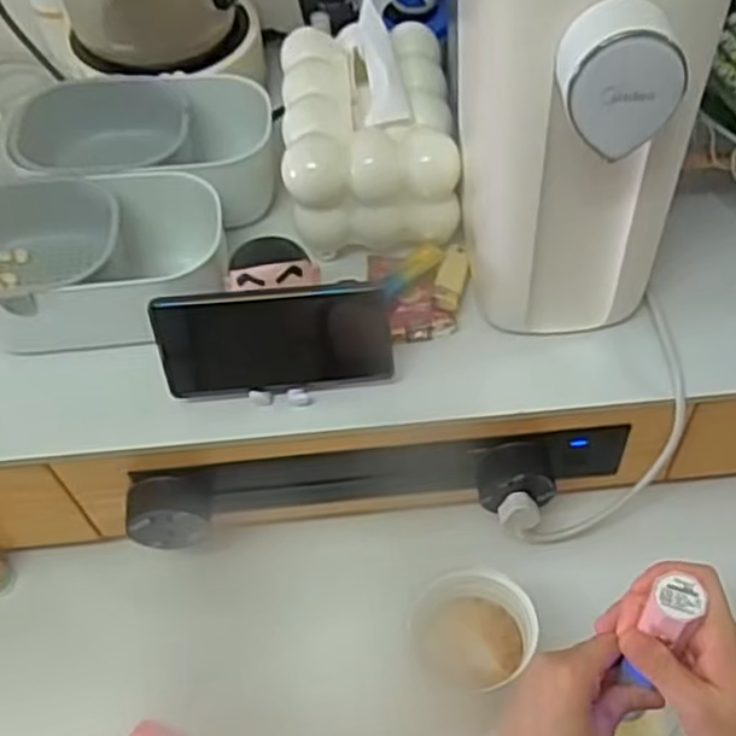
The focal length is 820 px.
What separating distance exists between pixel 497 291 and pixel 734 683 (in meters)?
0.348

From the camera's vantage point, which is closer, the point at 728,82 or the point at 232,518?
the point at 728,82

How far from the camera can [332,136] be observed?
661mm

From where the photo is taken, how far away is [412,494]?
737mm

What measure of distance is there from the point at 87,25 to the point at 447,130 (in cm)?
34.4

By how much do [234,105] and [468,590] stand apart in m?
0.481

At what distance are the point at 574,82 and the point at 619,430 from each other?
11.79 inches

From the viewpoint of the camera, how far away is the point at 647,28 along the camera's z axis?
449 millimetres

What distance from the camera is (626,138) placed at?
48.4 centimetres

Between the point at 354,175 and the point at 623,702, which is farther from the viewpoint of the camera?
the point at 354,175

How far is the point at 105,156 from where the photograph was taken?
735 millimetres

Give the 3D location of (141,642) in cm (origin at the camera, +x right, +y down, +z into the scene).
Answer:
(-32.6, 40.8, 120.5)

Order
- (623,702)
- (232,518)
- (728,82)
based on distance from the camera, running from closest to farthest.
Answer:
(623,702), (728,82), (232,518)

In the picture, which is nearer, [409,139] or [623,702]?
[623,702]

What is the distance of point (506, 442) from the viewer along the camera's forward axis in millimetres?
685

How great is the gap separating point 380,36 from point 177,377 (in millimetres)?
304

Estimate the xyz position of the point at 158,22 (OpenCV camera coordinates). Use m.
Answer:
(-0.174, -0.290, 0.813)

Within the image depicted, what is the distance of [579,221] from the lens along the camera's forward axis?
577 millimetres

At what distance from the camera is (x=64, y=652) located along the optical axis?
3.916 feet

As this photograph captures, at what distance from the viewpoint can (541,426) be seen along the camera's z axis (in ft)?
2.223

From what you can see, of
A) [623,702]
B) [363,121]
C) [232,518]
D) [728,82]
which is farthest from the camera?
[232,518]

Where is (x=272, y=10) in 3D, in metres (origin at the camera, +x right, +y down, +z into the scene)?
(-0.081, -0.323, 0.861)

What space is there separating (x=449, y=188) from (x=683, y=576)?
380mm
